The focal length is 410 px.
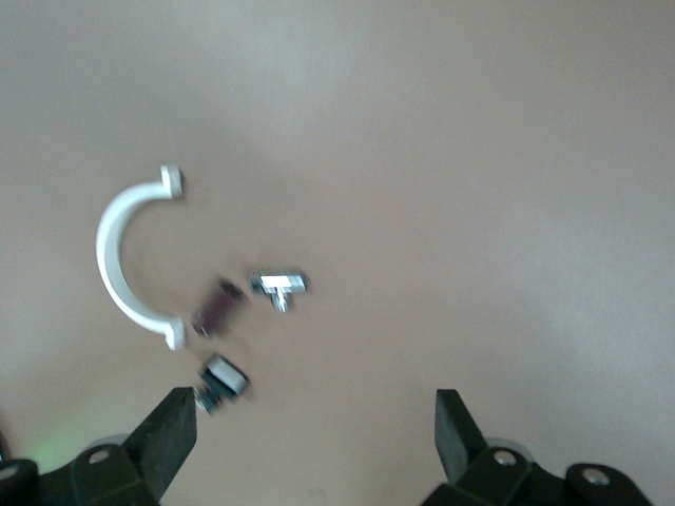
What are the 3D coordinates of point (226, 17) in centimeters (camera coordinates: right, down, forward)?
(-11.7, -24.5, 41.4)

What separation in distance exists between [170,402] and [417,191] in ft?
1.084

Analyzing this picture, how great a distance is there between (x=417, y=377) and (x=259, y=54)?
0.380m

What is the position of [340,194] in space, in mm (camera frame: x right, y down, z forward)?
(-1, -66, 427)

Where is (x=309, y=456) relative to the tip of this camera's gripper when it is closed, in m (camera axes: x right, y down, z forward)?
(-0.027, 0.175, 0.319)

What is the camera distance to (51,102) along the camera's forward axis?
0.455m

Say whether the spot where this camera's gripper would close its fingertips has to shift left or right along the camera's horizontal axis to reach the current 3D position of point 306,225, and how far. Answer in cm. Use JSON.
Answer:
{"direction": "left", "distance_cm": 2.6}

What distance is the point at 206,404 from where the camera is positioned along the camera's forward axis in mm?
472

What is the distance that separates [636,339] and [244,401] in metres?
0.429

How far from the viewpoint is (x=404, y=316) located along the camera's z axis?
1.442 feet

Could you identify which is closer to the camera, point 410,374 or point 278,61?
point 278,61

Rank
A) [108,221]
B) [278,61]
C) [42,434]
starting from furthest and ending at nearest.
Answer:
1. [42,434]
2. [108,221]
3. [278,61]

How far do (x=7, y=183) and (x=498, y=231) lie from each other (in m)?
0.559

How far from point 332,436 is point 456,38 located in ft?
1.457

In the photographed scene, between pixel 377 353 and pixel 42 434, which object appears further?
pixel 42 434

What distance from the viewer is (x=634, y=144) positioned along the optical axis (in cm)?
38.1

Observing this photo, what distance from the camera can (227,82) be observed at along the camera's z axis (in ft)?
1.392

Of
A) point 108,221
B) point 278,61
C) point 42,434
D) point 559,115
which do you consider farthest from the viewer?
point 42,434

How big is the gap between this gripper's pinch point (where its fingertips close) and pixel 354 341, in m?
0.290

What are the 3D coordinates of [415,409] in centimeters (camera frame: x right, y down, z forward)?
(8.3, 17.0, 45.5)

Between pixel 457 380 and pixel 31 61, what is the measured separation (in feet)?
1.922

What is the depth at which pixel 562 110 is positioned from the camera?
0.385 metres

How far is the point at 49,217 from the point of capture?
1.571ft

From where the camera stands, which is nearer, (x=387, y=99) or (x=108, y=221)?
(x=387, y=99)

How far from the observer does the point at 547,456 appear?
0.444m

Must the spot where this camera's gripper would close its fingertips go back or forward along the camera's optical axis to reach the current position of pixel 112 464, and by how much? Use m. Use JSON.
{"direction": "back", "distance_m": 0.061}

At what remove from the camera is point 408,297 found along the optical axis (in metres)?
0.435
